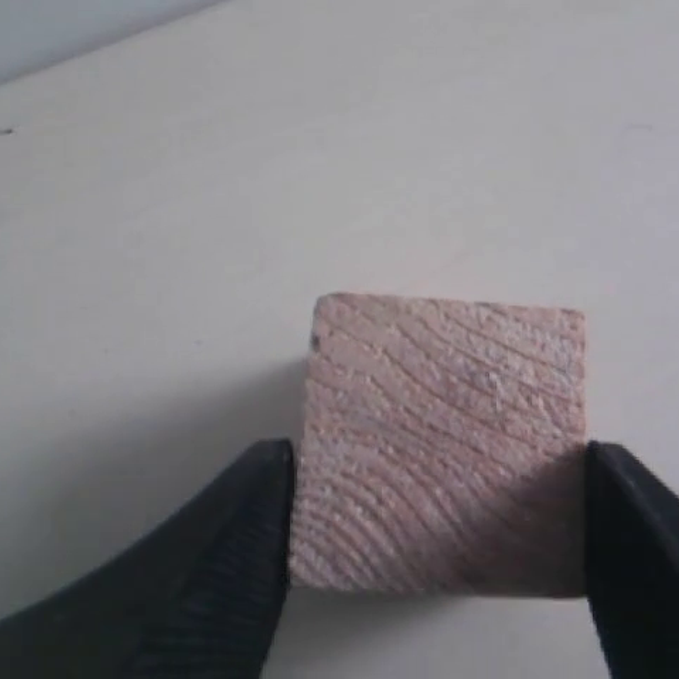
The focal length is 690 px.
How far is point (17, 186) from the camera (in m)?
0.176
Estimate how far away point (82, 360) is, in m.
0.166
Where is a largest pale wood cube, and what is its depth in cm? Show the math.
Location: (442, 481)
Edges: (436, 591), (443, 300)
Size in the image = √((443 − 436)² + (591 − 300)²) = 291 px
Real size ≈ 4.8 cm
Depth = focal length × real size / size in the image = 690 × 4.8 / 291 = 11.4 cm
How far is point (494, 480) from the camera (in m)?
0.115
